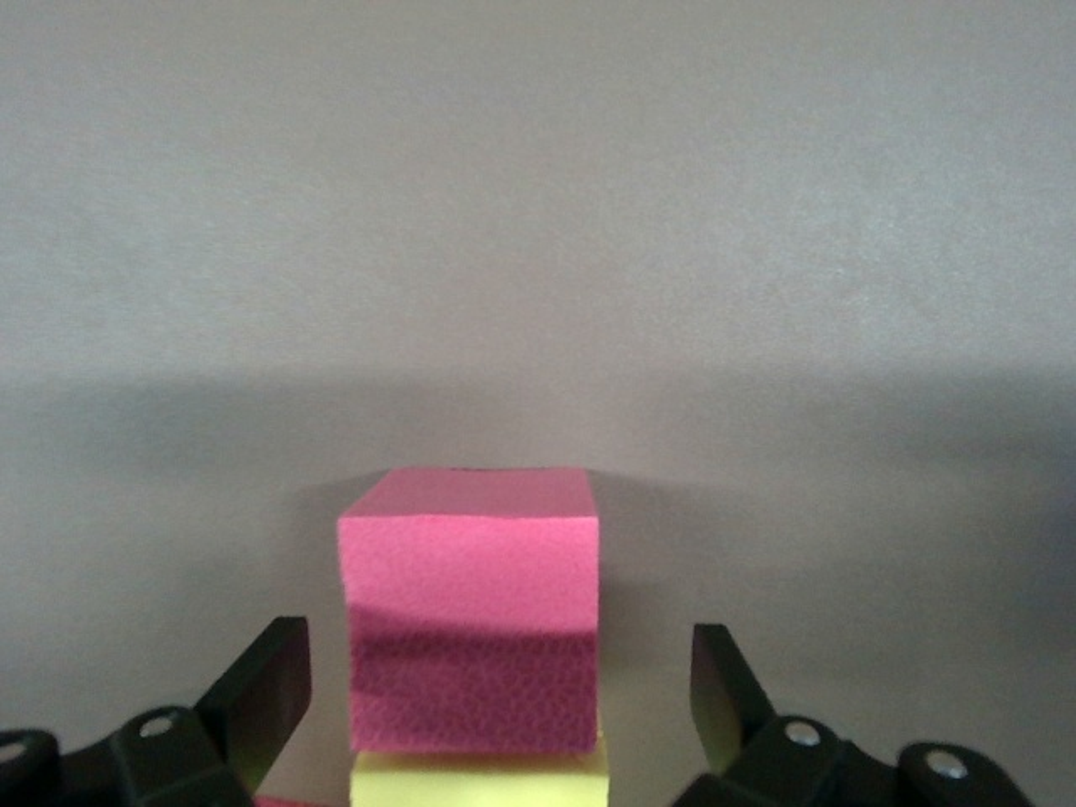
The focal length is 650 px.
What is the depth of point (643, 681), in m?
0.21
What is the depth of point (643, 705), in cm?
21.4
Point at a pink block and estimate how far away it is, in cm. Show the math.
Pixel: (468, 567)
Opposite edges: (348, 610), (596, 610)
Size in the image = 596 − 348 = 248 px
Real size ≈ 5.7 cm
Depth = focal length × real size / size in the image = 650 × 5.7 / 248 = 14.9 cm
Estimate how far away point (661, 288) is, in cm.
19.8
